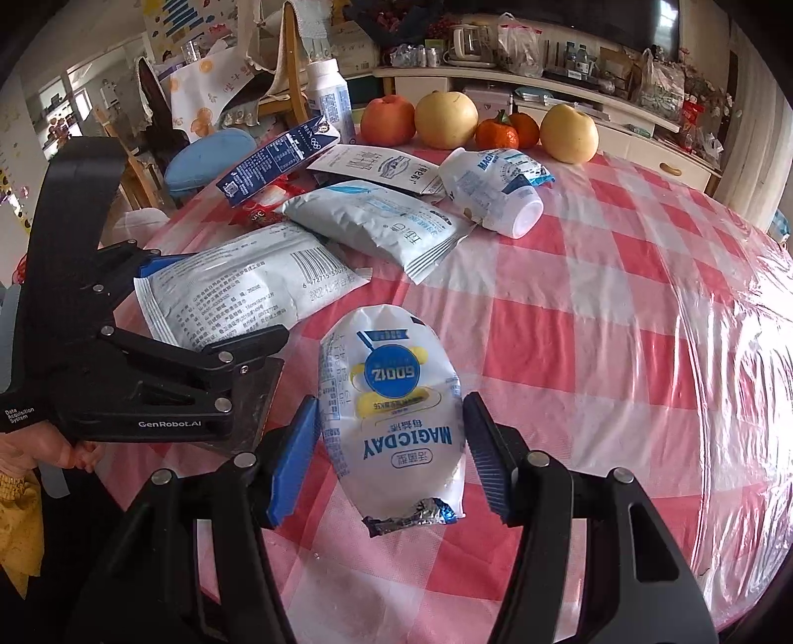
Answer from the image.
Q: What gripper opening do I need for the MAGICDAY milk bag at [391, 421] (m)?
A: 0.055 m
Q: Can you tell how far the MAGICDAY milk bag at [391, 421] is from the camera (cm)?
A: 10.7 cm
